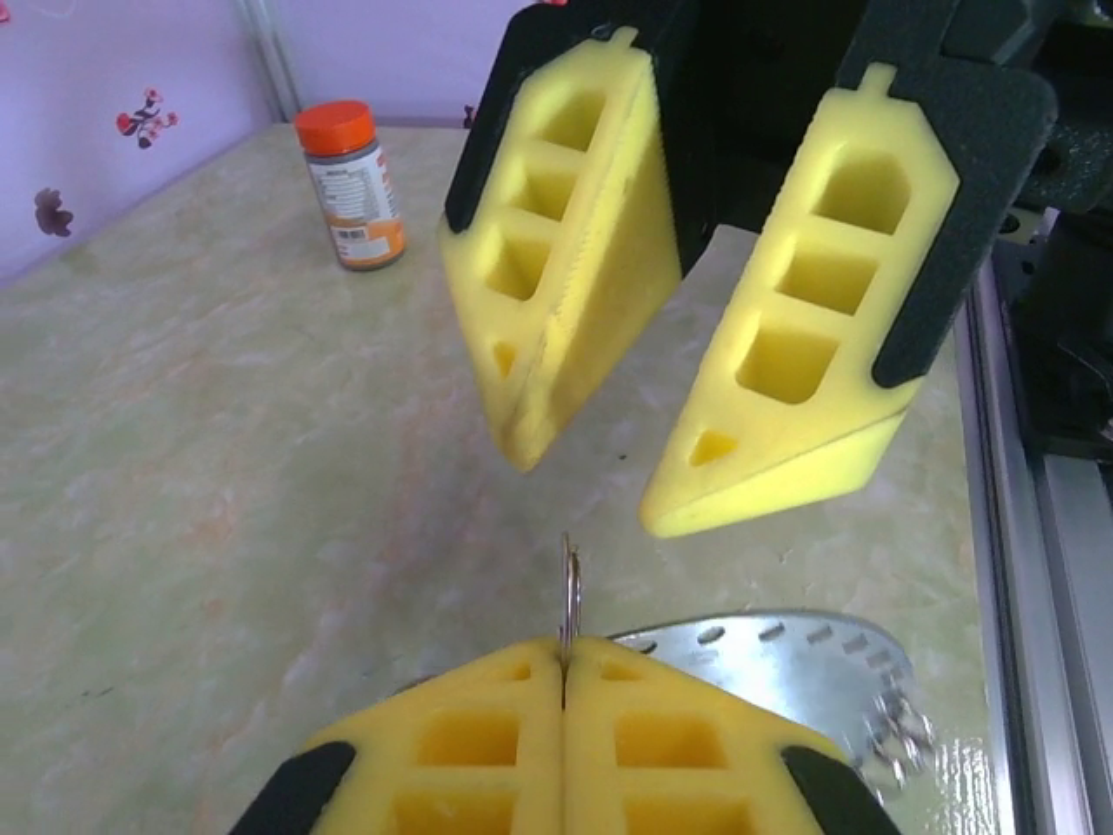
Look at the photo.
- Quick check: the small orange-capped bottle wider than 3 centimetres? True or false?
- true
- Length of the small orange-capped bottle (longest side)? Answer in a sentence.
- The actual length of the small orange-capped bottle is close to 11.4 centimetres.
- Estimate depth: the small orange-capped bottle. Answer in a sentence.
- The small orange-capped bottle is at a depth of 45.1 centimetres.
